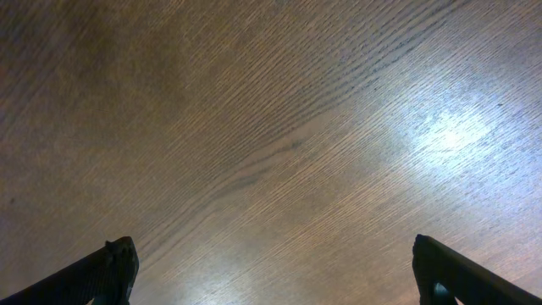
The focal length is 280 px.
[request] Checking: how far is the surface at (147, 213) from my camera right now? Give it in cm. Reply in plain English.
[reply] From the viewpoint of this photo, the surface at (147, 213) is 25.8 centimeters away.
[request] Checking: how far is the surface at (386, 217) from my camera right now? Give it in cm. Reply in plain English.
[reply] From the viewpoint of this photo, the surface at (386, 217) is 26.2 centimeters away.
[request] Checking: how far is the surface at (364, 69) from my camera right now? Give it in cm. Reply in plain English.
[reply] From the viewpoint of this photo, the surface at (364, 69) is 20.6 centimeters away.
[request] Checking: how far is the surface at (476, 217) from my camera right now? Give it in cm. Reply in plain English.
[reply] From the viewpoint of this photo, the surface at (476, 217) is 26.3 centimeters away.
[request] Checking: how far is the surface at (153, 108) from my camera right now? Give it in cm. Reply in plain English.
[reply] From the viewpoint of this photo, the surface at (153, 108) is 21.8 centimeters away.
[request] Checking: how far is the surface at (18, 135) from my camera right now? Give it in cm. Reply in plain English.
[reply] From the viewpoint of this photo, the surface at (18, 135) is 22.6 centimeters away.
